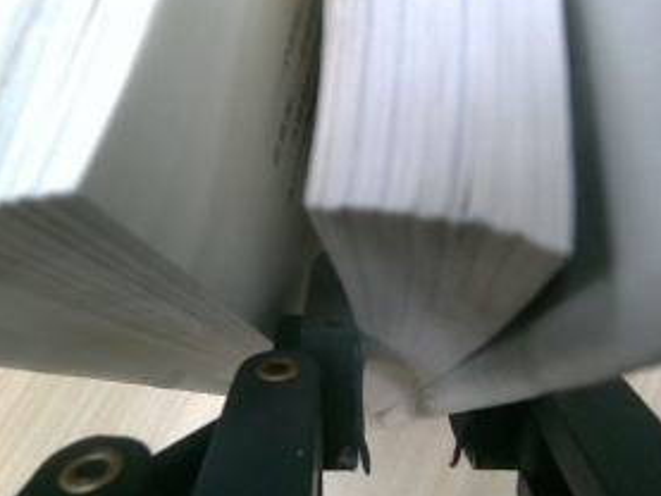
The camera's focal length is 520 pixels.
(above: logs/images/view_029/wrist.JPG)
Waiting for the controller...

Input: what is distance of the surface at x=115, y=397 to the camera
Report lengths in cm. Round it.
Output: 24cm
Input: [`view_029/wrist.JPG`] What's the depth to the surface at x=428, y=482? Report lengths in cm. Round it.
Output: 21cm
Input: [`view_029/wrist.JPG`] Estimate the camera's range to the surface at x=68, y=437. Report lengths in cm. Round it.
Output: 23cm
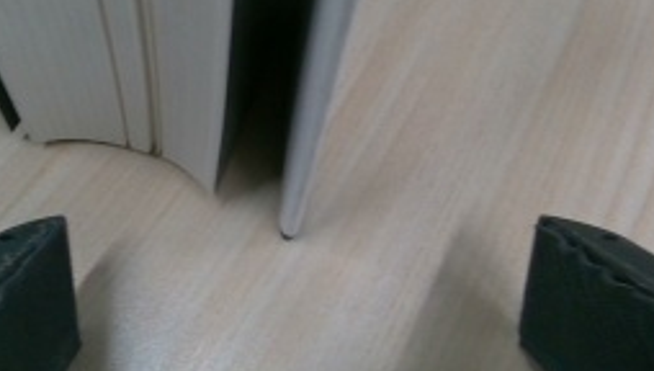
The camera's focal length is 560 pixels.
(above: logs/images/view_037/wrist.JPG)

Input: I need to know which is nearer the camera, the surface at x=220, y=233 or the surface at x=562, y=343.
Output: The surface at x=562, y=343
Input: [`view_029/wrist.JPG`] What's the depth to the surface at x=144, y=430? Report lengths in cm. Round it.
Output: 23cm
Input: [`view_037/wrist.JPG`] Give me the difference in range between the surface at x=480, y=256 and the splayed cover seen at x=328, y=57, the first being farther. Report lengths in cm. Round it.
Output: 5cm
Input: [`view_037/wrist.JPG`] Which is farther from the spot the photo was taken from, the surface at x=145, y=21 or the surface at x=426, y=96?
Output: The surface at x=426, y=96
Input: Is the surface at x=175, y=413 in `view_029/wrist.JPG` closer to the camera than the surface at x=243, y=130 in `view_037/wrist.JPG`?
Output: No
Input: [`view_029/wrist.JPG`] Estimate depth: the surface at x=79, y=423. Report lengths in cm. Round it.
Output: 24cm
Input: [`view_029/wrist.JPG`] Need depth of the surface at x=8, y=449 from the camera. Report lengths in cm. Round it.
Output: 24cm
